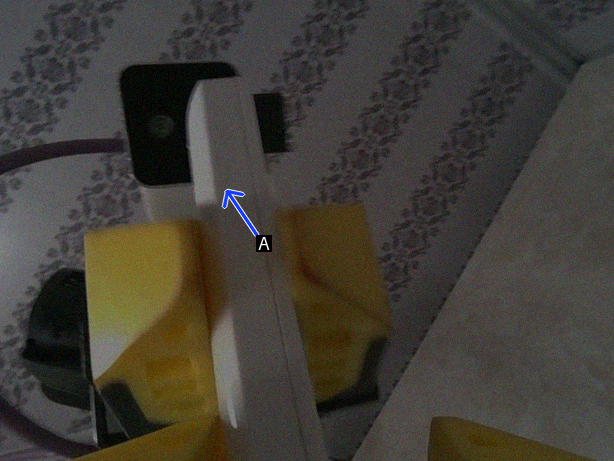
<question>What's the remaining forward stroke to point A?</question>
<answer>2.6 centimetres</answer>
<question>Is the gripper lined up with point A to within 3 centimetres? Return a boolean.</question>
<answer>False</answer>
